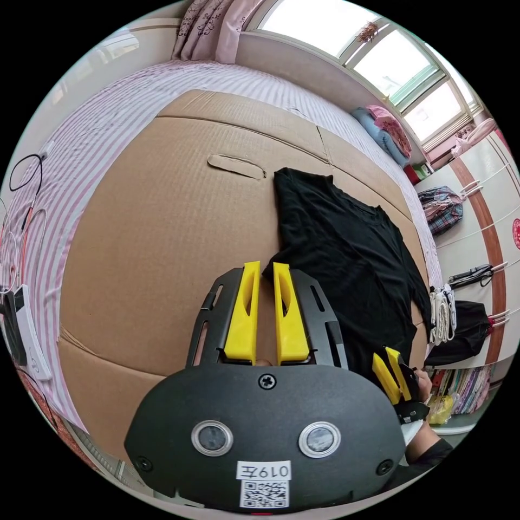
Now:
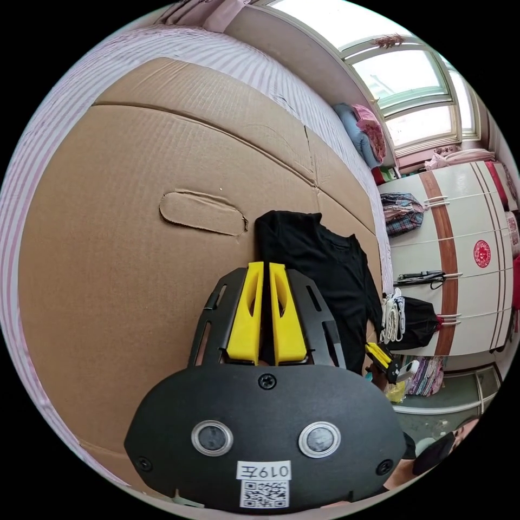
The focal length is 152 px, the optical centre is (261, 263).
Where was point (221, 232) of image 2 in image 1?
[246, 175]
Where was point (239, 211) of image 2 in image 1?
[259, 167]
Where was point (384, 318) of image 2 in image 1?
[434, 314]
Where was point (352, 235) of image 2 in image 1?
[378, 207]
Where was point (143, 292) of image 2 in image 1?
[189, 196]
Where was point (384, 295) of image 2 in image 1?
[432, 288]
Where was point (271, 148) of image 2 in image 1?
[284, 138]
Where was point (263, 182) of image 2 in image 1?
[279, 155]
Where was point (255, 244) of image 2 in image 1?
[273, 186]
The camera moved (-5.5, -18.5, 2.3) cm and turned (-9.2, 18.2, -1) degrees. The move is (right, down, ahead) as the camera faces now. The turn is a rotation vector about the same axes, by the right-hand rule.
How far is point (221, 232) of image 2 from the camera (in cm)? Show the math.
Match in image 1: (246, 175)
Lens distortion: too large to triangulate
Depth ≈ 21.0 cm
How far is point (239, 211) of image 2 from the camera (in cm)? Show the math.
Match in image 1: (259, 167)
Lens distortion: too large to triangulate
Depth ≈ 23.6 cm
